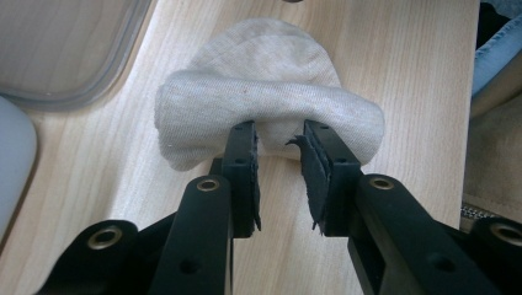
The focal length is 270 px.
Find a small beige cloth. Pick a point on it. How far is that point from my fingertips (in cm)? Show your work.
Where the fingertips would meet: at (284, 152), depth ≈ 11.2 cm
Small beige cloth: at (222, 91), depth ≈ 9.6 cm
Ahead = object depth − fingertip depth = 9.6 − 11.2 = -1.6 cm
Right of the fingertips ≈ -2.4 cm
Down from the fingertips ≈ -2.2 cm
Total distance = √(ahead² + right² + down²) = √((-1.6)² + (-2.4)² + (-2.2)²) = 3.6 cm
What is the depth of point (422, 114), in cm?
15.1
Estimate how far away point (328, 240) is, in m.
0.136
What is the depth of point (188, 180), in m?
0.143
